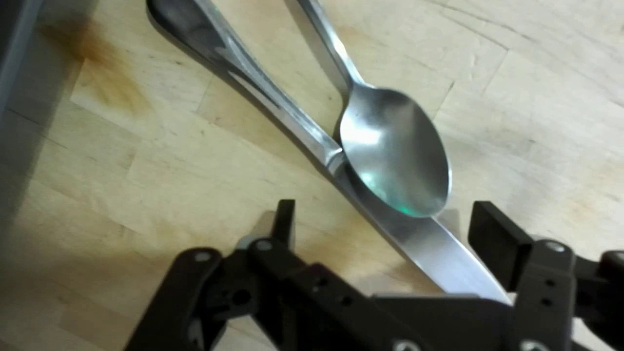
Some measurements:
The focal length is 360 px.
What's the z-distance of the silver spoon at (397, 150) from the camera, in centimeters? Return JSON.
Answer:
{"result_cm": 16.7}
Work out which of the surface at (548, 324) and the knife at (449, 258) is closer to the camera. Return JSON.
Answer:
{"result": "surface at (548, 324)"}
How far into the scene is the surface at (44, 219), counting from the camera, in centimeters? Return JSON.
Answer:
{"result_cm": 18.9}
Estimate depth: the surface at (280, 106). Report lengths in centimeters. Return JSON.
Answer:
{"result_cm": 17.1}
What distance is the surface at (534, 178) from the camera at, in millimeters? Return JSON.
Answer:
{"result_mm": 170}
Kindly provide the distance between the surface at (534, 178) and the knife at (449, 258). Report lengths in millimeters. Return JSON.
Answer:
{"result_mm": 55}
